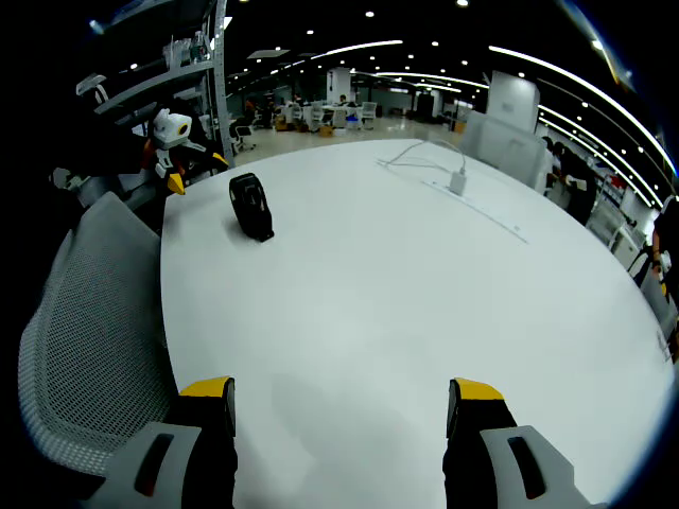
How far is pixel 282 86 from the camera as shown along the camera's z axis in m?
3.716

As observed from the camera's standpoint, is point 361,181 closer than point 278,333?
No

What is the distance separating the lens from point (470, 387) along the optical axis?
0.088 m

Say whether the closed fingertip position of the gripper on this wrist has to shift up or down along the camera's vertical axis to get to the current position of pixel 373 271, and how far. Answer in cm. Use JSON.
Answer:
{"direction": "up", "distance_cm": 6.0}

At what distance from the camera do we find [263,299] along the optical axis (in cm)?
22.5

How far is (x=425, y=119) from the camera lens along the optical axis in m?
4.364

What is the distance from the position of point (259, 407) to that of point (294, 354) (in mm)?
57

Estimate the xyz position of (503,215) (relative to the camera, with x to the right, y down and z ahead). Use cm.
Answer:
(32.8, -11.2, 36.2)

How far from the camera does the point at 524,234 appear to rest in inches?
12.57

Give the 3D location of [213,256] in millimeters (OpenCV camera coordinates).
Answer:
(-177, -20, 274)

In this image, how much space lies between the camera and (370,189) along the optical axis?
40.3 cm

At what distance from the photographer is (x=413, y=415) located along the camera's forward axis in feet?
0.467

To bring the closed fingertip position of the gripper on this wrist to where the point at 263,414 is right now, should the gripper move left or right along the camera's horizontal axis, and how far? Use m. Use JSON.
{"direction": "left", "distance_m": 0.065}

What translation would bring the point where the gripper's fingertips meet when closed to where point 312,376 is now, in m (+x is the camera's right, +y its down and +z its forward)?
(-0.028, 0.025, 0.043)

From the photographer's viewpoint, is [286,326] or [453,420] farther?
[286,326]

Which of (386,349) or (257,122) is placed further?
(257,122)

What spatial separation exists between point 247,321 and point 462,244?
294 millimetres

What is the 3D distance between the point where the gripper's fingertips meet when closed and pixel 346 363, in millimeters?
54

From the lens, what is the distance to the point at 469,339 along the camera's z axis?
0.187m

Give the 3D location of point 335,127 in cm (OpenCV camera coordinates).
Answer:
(-12.3, -270.8, 364.3)

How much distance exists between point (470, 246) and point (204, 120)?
1.561 m

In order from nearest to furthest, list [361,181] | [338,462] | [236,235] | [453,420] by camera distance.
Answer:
1. [453,420]
2. [338,462]
3. [236,235]
4. [361,181]

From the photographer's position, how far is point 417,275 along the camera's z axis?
249 millimetres

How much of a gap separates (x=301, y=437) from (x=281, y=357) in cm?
7.2

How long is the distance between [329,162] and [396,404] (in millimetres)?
529

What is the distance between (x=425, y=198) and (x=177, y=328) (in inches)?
17.08

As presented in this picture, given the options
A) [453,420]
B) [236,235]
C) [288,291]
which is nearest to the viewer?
[453,420]
